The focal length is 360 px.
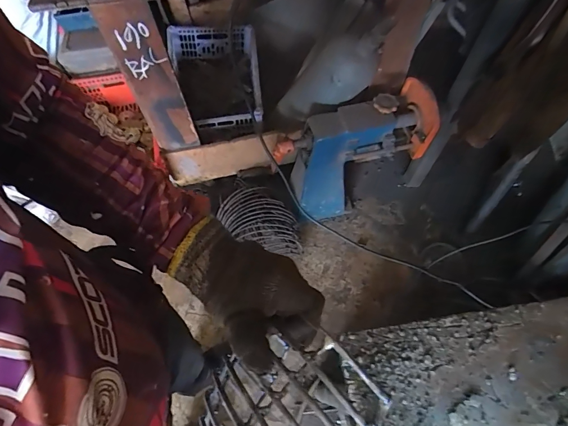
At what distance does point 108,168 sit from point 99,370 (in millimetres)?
165

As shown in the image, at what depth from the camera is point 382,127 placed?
0.975 meters

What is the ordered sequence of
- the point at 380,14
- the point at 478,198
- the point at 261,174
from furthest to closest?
the point at 261,174 → the point at 478,198 → the point at 380,14

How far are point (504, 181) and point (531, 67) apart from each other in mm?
448

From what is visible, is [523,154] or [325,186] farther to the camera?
[325,186]

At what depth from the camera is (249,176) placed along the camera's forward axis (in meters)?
1.313

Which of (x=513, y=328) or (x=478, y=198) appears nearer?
(x=513, y=328)

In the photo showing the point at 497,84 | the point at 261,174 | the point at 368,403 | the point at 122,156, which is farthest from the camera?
the point at 261,174

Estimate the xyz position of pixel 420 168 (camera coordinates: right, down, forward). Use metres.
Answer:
(0.490, -0.159, 1.306)

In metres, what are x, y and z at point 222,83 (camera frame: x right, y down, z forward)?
(-0.215, -0.452, 1.267)

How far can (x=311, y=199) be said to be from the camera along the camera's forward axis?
3.955 feet

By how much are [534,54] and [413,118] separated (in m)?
0.375

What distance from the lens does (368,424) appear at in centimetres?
25.9

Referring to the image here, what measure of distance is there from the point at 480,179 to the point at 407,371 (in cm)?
100.5

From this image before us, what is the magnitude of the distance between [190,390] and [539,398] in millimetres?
887

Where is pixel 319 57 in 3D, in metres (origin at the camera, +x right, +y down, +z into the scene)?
(0.098, -0.437, 1.018)

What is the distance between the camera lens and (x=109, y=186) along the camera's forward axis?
1.010ft

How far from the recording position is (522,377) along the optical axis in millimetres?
284

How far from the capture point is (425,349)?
11.46 inches

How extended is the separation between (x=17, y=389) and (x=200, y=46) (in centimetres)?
145.4

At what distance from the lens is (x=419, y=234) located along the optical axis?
127.8 cm

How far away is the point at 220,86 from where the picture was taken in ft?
4.167

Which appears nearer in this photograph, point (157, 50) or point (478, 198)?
point (157, 50)
